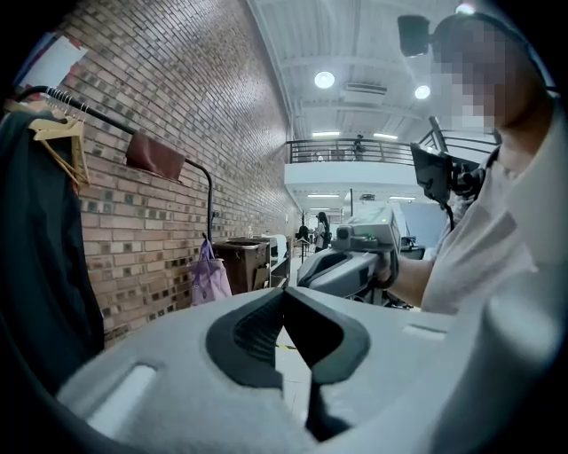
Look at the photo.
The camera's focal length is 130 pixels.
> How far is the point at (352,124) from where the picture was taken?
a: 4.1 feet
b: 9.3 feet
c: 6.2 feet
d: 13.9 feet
d
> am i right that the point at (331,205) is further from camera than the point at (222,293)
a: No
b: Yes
b
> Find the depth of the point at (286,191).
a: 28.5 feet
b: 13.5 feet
b
